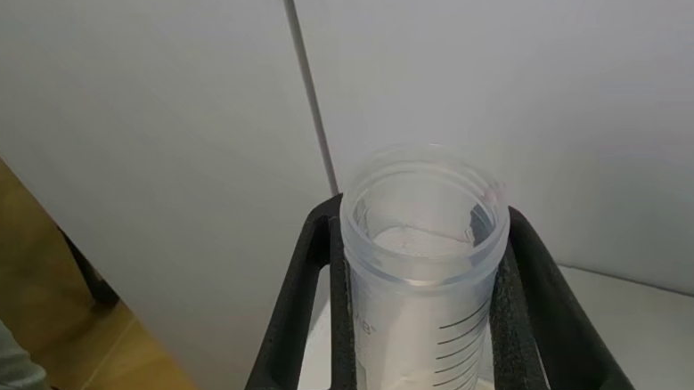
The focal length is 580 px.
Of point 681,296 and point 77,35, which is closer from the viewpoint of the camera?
point 681,296

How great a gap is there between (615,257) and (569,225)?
3.4cm

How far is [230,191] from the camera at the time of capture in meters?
0.46

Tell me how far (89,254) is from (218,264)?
0.956 feet

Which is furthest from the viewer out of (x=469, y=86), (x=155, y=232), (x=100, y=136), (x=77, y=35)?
(x=155, y=232)

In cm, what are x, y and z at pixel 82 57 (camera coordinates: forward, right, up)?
(41.4, -18.5, 9.6)

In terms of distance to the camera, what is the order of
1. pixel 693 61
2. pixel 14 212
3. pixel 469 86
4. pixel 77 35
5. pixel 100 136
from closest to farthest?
pixel 693 61, pixel 469 86, pixel 77 35, pixel 100 136, pixel 14 212

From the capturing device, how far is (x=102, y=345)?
129.6 cm

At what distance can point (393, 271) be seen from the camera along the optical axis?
0.343 ft

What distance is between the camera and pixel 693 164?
26.7 cm

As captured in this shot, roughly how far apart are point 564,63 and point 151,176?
37.1cm

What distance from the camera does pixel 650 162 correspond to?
276mm

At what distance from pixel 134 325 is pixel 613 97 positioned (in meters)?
1.27

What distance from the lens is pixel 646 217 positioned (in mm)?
301

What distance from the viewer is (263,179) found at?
0.43m

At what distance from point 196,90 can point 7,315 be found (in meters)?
1.31

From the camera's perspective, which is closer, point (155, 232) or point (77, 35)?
point (77, 35)

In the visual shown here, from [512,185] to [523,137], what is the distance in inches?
1.45

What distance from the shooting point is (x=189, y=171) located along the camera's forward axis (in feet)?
1.54

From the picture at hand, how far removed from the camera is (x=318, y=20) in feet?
0.97

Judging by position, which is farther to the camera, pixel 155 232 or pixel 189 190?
pixel 155 232

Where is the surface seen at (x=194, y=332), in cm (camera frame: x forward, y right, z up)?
(82.2, -21.9, -19.9)

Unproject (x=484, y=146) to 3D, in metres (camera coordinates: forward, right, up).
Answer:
(0.313, 0.075, 0.026)
